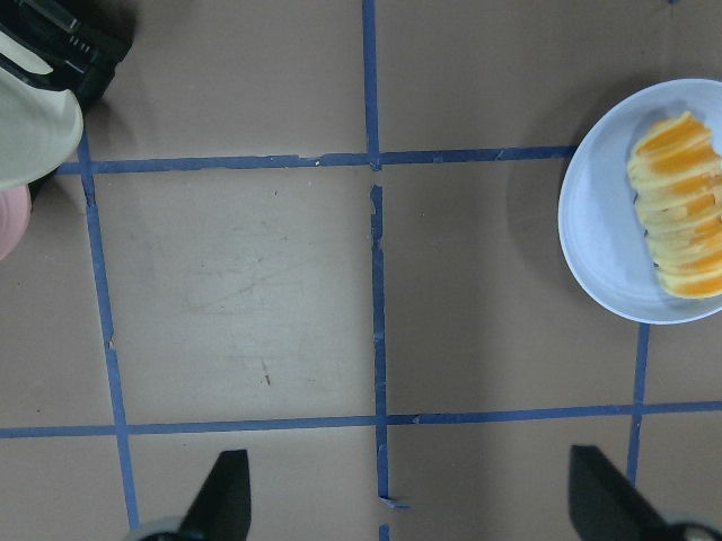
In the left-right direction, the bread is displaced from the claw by two hundred twenty-six millimetres right.
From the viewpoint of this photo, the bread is three hundred ninety-nine millimetres away.
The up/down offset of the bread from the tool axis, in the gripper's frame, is one hundred thirteen millimetres up.
